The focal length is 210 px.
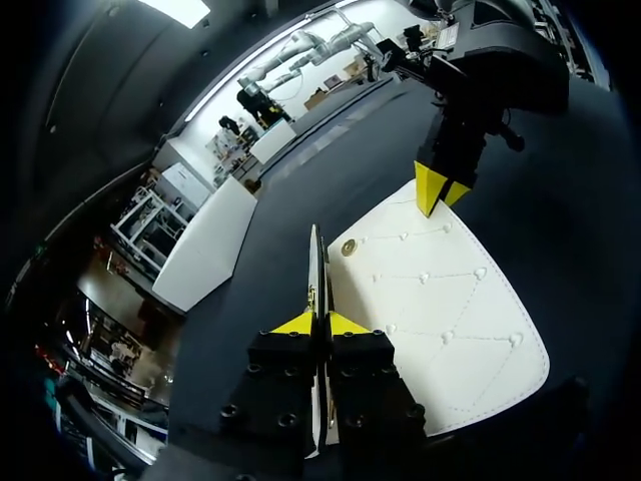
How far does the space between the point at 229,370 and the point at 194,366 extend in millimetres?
163

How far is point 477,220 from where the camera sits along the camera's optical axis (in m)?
0.17

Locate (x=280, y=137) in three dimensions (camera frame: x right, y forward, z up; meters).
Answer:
(-0.277, 1.366, 0.714)

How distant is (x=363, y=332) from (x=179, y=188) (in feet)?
15.37

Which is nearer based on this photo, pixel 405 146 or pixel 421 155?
pixel 421 155

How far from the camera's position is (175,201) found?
11.691 feet

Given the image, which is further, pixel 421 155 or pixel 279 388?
pixel 421 155

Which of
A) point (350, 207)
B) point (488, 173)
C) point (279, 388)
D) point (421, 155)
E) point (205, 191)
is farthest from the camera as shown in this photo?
point (205, 191)

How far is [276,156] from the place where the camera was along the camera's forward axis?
1254 mm

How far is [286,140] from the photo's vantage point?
1.37 metres

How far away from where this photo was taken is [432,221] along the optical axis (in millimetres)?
148

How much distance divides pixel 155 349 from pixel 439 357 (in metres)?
4.58

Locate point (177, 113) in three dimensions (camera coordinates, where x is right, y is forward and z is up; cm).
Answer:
(-346.7, 362.3, 304.4)

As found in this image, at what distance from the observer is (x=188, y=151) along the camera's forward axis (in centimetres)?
435.5

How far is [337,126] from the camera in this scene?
803 millimetres

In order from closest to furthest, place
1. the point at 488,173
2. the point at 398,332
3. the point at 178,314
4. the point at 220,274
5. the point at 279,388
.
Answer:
the point at 279,388 → the point at 398,332 → the point at 488,173 → the point at 220,274 → the point at 178,314

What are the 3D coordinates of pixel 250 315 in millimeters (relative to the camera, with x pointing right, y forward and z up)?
(-116, 327, -128)

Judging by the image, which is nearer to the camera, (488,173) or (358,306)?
(358,306)

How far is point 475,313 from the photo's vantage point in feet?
0.29

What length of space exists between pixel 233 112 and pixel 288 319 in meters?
5.46

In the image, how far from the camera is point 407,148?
34.3 centimetres

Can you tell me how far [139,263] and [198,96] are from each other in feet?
13.40

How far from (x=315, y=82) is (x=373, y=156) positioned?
4891mm
